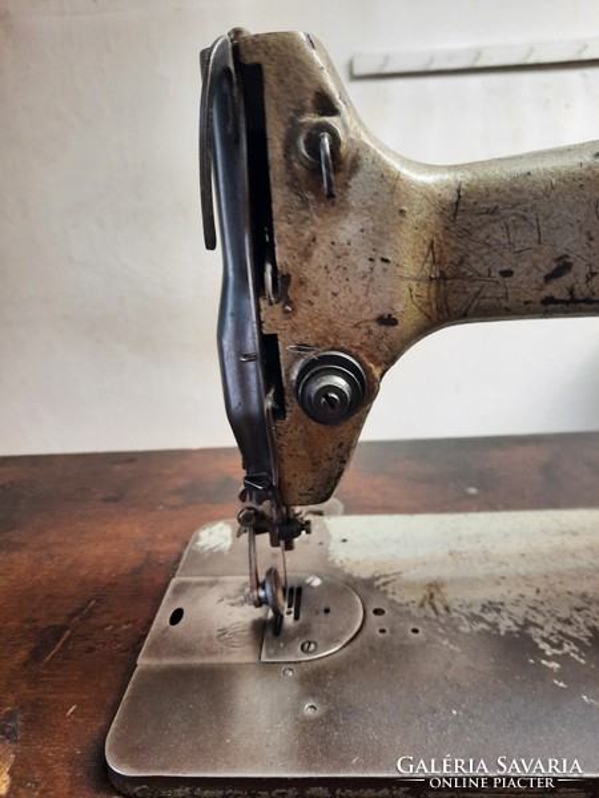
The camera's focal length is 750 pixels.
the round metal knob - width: 3 centimetres
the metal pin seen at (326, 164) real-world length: 3 centimetres
